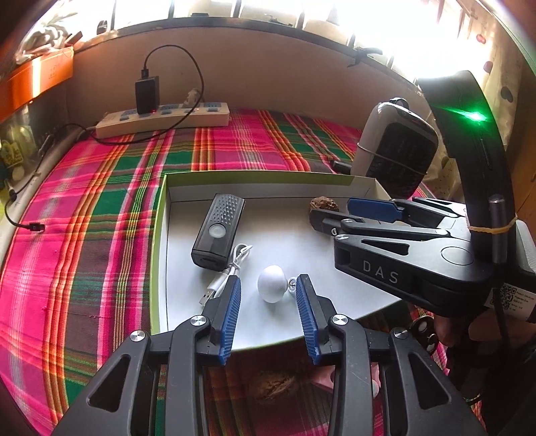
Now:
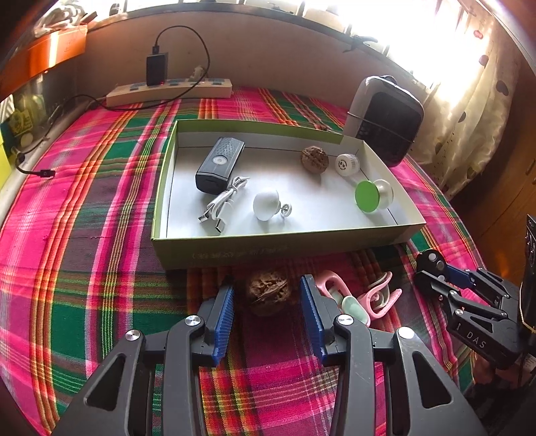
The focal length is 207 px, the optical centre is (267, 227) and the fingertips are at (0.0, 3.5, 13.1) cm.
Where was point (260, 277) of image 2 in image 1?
[268, 379]
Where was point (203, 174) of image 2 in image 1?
[200, 253]
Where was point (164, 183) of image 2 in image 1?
[158, 257]
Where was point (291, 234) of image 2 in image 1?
[298, 338]
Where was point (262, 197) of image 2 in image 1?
[267, 281]
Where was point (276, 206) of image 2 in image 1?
[284, 289]
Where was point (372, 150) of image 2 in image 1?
[383, 189]
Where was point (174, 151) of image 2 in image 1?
[165, 212]
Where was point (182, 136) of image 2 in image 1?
[174, 191]
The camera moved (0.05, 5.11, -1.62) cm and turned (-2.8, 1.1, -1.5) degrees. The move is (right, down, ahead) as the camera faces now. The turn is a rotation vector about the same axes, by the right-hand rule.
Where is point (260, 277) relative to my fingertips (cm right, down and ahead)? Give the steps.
Same point in image 1: (268, 379)
Lens distortion: too large to triangulate
Depth by eye ≈ 11.2 cm
Right of the camera = (x − centre x) × depth ÷ focal length = (260 − 267) × 11.2 ÷ 207 = -0.4 cm
Down from the camera = (y − centre y) × depth ÷ focal length = (277 − 227) × 11.2 ÷ 207 = 2.7 cm
Offset = (right, down, depth) − fingertips = (-0.4, 2.7, 11.2) − (0.0, 3.5, 13.1) = (-0.4, -0.8, -1.9) cm
Between the fingers? maybe
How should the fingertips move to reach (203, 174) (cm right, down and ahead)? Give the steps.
Same point in image 1: (200, 253)
Lens distortion: small
With the camera's turn undone = (200, 253) rotated by (2.8, -1.1, 1.5) degrees = (195, 241)
Disparity in y = 241 − 174 = 67 px
Pixels from centre = 241 − 227 = 14 px
Depth = (focal length × move down − pixels from centre × move ahead) ÷ disparity = (207 × 5.11 − 14 × (-1.62)) ÷ 67 = (1057.77 − (-22.68)) ÷ 67 = 1080.45 ÷ 67 = 16.1 cm
Right of the camera ≈ -5.3 cm
Down from the camera ≈ -4.4 cm
Offset = (right, down, depth) − fingertips = (-5.3, -4.4, 16.1) − (0.0, 3.5, 13.1) = (-5.3, -7.9, 3.0) cm
Between the fingers? no
